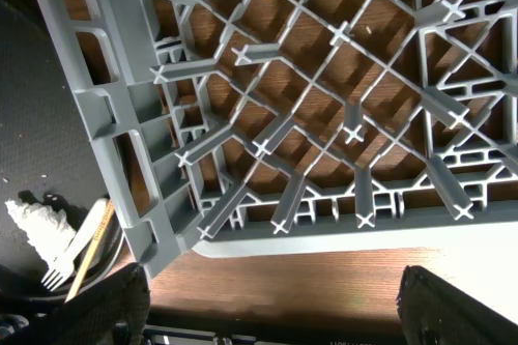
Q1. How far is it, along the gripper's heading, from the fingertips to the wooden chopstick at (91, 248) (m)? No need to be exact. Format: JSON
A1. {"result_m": 0.21}

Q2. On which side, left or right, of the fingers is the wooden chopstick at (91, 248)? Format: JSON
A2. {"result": "left"}

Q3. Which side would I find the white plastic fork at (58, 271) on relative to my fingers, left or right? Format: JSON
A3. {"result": "left"}

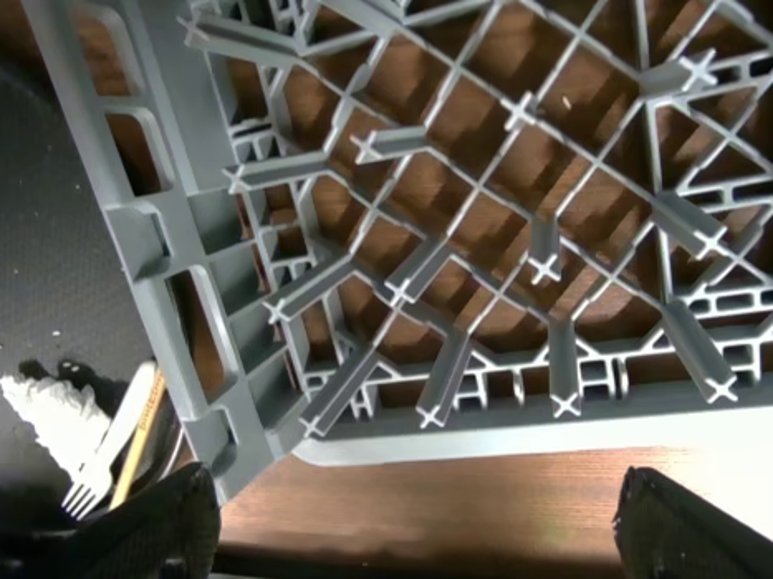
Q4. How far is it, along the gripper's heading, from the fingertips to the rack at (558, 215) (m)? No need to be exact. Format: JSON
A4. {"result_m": 0.17}

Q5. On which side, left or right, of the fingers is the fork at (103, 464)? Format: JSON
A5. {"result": "left"}

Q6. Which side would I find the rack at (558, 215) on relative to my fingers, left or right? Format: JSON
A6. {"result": "right"}

